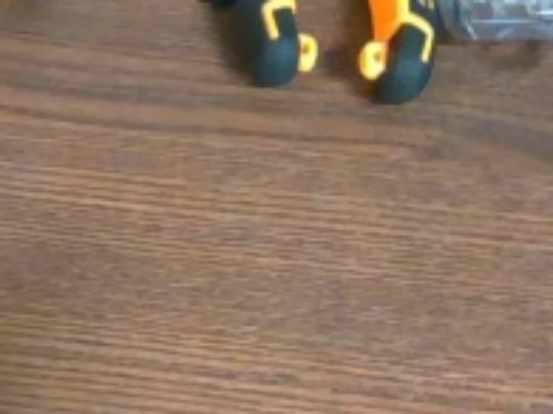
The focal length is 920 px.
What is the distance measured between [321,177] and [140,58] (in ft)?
0.21

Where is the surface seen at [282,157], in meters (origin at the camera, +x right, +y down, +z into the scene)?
(0.000, -0.014, 0.265)

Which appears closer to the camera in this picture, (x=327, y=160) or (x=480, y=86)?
(x=327, y=160)

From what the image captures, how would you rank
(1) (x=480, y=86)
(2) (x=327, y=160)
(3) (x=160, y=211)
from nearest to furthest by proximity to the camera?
(3) (x=160, y=211) → (2) (x=327, y=160) → (1) (x=480, y=86)

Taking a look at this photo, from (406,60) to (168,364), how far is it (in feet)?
0.37

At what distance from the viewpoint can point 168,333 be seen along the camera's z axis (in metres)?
0.23

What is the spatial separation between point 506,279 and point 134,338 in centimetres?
9.9

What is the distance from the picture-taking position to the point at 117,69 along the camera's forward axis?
0.27 metres

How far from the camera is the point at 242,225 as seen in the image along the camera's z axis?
0.25 m

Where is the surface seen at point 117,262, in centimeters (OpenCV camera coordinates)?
(-4.0, 1.4, 23.4)

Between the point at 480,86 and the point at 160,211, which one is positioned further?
the point at 480,86

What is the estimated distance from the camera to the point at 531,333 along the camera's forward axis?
0.25m

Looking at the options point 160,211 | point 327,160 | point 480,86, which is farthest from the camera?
point 480,86

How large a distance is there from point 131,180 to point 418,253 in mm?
77

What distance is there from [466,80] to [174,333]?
0.417 feet

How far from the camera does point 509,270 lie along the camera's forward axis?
26.1cm

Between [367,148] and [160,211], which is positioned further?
[367,148]

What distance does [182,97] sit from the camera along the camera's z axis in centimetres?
26.9

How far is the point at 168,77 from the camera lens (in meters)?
0.27

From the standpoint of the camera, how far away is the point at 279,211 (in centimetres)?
25.5

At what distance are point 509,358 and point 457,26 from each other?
0.10 m

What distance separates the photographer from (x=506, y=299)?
0.26 meters

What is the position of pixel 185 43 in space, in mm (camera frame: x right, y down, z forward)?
(-28, -50, 282)
